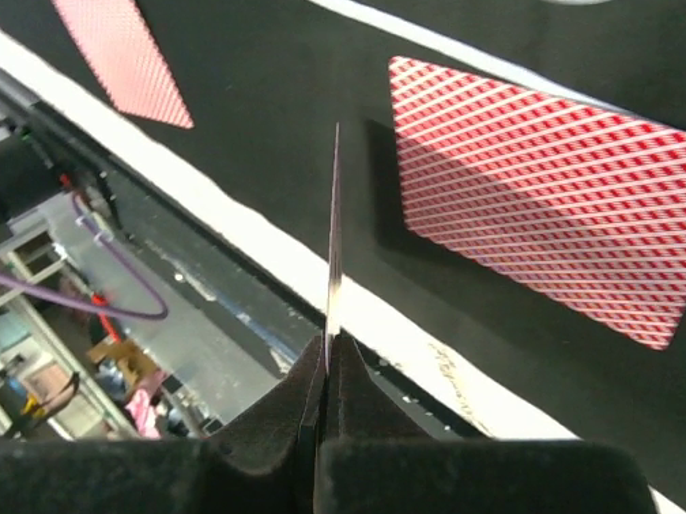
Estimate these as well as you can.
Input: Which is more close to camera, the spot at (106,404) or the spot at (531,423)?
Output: The spot at (531,423).
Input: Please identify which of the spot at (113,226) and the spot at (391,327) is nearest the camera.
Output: The spot at (391,327).
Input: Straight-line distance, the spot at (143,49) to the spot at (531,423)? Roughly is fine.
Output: About 236 mm.
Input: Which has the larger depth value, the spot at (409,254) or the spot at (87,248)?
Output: The spot at (87,248).
